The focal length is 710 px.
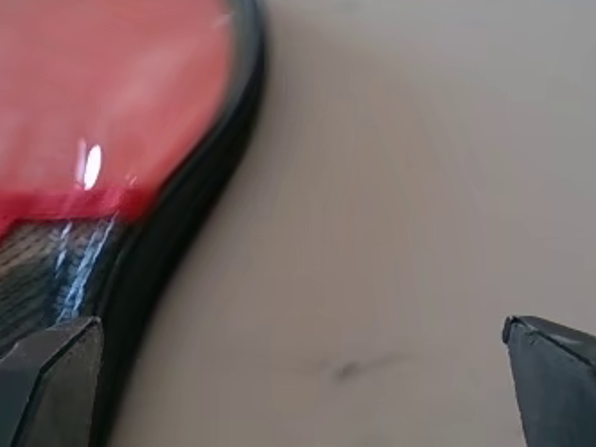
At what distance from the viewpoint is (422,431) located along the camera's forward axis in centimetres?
19.8

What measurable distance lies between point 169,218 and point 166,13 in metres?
0.112

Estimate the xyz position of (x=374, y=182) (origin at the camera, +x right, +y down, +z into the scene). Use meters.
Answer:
(0.027, -0.014, 0.259)

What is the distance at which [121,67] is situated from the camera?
11.25 inches

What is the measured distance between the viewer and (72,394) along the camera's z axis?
10.3 centimetres

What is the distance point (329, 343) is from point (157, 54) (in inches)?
5.58

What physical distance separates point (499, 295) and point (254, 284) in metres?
0.078

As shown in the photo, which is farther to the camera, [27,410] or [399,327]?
[399,327]

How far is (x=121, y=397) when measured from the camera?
0.688 ft

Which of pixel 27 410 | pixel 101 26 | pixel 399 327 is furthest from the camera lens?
pixel 101 26

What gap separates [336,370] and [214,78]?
12.6cm

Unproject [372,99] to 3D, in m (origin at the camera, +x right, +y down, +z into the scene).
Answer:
(0.029, -0.048, 0.286)

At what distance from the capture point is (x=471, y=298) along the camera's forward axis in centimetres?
22.6

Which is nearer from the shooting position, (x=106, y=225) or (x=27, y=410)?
(x=27, y=410)

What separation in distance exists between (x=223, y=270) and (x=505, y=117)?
0.121 metres

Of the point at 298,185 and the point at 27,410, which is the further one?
the point at 298,185

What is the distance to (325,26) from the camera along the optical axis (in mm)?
316

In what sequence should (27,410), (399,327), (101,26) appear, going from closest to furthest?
(27,410) → (399,327) → (101,26)

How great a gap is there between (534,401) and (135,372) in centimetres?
13.7

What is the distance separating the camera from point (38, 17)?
31.0 cm

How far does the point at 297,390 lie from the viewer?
20.9 cm

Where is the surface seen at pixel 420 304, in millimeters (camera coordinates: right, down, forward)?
(38, 26, 225)

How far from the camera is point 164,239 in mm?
232
